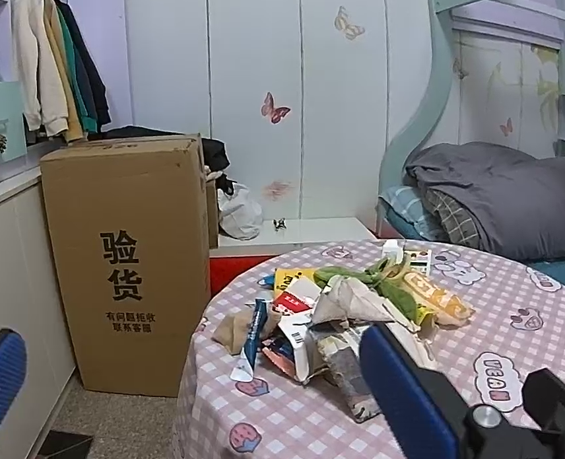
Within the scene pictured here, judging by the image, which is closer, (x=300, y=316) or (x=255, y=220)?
(x=300, y=316)

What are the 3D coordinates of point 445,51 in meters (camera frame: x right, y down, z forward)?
(0.789, -0.783, 1.639)

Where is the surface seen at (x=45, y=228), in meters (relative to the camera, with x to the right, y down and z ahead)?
(-0.682, 0.002, 1.039)

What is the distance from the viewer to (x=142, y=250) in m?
1.076

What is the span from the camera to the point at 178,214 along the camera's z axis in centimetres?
105.6

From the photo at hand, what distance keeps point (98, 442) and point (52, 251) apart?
609 mm

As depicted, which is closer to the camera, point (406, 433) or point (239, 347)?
point (406, 433)

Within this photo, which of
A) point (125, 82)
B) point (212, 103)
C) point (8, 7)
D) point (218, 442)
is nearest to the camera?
point (218, 442)

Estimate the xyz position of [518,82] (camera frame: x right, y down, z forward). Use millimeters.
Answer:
(1249, -707, 1728)

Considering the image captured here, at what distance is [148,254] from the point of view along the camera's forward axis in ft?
3.551

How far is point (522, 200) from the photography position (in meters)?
1.229

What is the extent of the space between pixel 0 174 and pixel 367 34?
1.526m

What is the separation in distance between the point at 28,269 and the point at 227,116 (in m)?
1.042

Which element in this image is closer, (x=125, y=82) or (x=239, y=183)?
(x=125, y=82)

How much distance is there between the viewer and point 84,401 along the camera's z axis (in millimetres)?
1167

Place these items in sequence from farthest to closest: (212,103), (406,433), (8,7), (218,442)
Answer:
(212,103) → (8,7) → (218,442) → (406,433)

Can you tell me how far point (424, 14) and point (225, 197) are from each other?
124.0 cm

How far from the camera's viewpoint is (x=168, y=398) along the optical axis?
1246 millimetres

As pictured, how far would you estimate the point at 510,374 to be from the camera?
365 mm

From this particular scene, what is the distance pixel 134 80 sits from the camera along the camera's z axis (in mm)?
1550

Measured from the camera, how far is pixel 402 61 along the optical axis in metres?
1.666

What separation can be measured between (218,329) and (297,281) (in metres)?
0.102

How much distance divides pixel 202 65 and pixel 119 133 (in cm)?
45.3
